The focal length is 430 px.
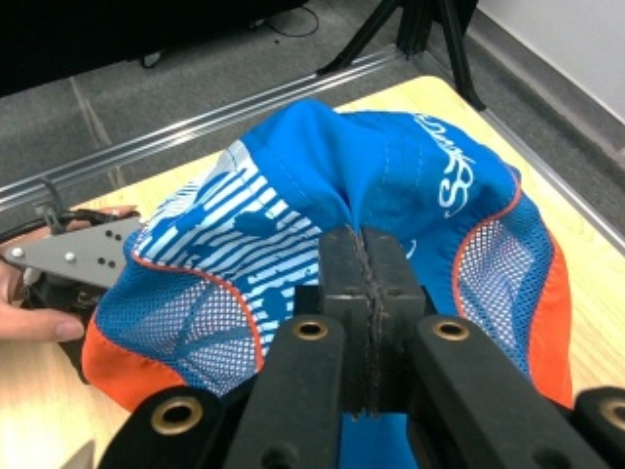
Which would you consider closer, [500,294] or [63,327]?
[500,294]

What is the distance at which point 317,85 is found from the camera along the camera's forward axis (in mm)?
1498

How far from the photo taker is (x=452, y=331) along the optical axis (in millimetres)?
72

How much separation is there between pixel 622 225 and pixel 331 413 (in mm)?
1441

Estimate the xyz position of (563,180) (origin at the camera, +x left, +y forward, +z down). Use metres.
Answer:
(-0.766, 1.278, -0.164)

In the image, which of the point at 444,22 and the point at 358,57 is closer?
the point at 444,22

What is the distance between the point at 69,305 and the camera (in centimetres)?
31.2

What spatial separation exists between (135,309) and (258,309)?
1.83 inches

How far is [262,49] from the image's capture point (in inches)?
62.90

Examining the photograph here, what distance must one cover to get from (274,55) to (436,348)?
5.486 ft

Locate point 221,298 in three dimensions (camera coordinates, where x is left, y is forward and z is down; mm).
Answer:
(32, 149, 22)

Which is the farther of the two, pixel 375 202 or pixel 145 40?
pixel 145 40

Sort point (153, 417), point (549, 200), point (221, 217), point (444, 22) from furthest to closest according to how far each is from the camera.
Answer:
point (444, 22)
point (549, 200)
point (221, 217)
point (153, 417)

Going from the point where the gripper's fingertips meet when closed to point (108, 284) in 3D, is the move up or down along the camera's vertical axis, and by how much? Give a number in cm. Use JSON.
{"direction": "down", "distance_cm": 2.7}

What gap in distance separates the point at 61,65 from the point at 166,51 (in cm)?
40.1

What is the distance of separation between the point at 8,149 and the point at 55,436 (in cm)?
127.6

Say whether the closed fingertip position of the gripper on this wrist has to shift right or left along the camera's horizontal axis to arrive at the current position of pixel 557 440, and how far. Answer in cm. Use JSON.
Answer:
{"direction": "right", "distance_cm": 1.8}

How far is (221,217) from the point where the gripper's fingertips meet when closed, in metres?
0.04

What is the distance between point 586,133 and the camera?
1373 mm

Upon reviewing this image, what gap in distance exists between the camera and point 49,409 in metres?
0.36

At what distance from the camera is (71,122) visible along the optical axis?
1.37m

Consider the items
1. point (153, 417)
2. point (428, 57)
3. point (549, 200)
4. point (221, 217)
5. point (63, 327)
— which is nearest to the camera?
point (153, 417)

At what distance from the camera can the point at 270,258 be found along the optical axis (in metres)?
0.14

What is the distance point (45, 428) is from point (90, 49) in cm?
127.6

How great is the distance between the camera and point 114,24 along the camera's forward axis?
4.163 ft

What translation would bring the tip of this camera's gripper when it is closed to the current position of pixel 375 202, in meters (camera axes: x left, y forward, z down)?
(-0.009, 0.018, -0.016)

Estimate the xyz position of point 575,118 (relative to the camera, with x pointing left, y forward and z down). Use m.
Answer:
(-0.881, 1.401, -0.390)
